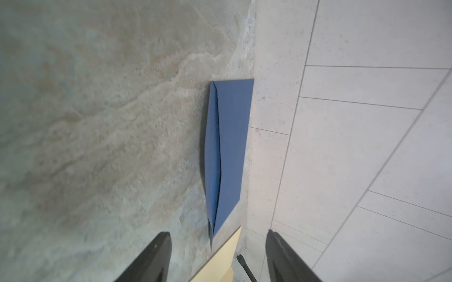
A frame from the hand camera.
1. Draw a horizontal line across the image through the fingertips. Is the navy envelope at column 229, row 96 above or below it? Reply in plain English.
The navy envelope at column 229, row 96 appears above the fingertips in the image.
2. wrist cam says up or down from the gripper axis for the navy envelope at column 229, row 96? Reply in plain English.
Up, as the camera sees it.
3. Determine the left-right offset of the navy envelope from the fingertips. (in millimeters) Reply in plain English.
From here, 12 mm to the right.
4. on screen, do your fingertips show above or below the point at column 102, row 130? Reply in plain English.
In the photo, the fingertips are below the point at column 102, row 130.
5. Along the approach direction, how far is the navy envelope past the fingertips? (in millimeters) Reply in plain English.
Estimated 128 mm.
